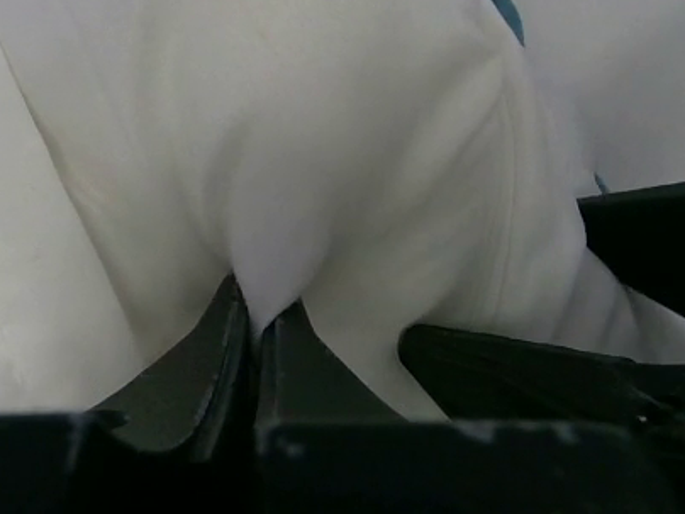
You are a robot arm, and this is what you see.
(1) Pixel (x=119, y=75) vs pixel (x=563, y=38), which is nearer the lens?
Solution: Pixel (x=119, y=75)
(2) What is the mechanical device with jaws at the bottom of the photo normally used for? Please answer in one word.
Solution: Gripping
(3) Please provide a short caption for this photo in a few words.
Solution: Folded fabric beside dark robotic jaws
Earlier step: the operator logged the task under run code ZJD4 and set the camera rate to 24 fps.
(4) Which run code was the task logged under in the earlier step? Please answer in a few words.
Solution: Run code ZJD4
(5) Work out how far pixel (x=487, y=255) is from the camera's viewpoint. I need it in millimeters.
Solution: About 171 mm
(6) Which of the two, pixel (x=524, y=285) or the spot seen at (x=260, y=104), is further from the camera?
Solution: Pixel (x=524, y=285)
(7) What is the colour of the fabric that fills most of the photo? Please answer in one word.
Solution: White
